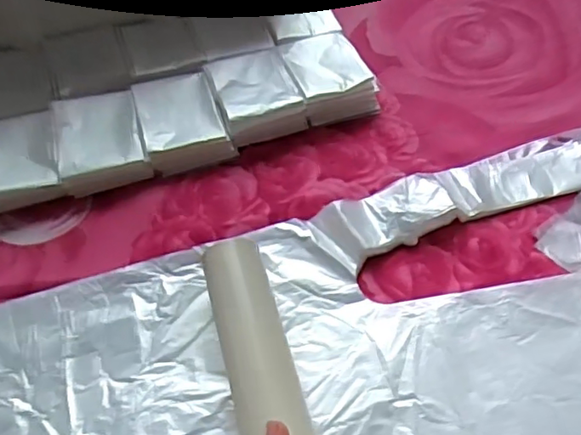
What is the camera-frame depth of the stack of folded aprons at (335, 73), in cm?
52.0
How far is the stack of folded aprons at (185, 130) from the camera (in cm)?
47.8
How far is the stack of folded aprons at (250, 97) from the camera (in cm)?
49.8
